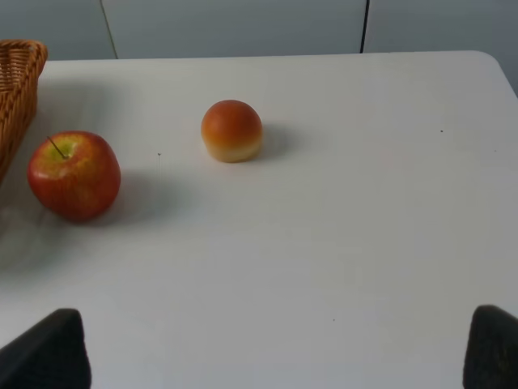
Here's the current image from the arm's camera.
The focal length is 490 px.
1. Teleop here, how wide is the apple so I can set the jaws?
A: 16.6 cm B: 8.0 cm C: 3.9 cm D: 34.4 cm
B
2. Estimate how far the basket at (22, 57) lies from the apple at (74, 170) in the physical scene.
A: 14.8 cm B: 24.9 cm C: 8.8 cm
B
